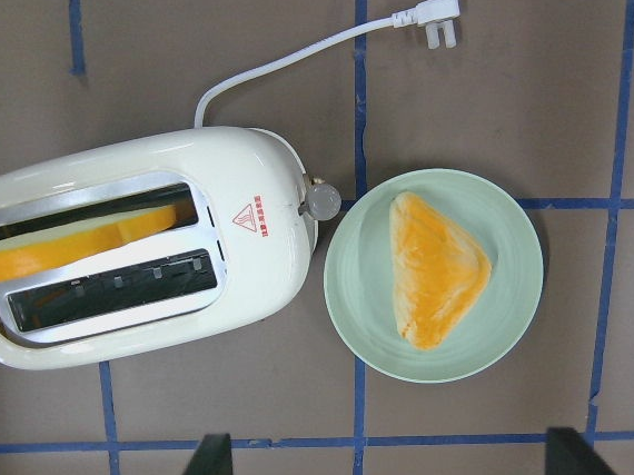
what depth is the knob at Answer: 33.5 cm
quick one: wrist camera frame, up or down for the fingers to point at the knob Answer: up
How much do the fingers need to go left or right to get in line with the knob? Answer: left 2.8 cm
